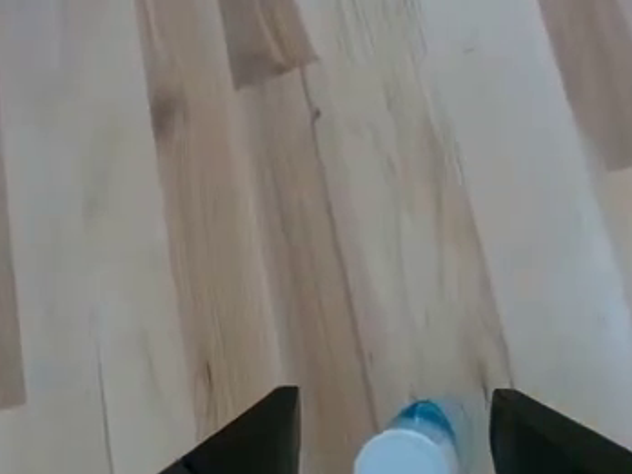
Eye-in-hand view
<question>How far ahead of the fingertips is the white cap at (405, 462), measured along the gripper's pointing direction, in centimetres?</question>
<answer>approx. 1.7 centimetres</answer>
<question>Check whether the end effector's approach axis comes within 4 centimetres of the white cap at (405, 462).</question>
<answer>yes</answer>
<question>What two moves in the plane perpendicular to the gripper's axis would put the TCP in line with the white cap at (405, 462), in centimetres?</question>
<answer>0.4 centimetres to the right, 2.3 centimetres down</answer>
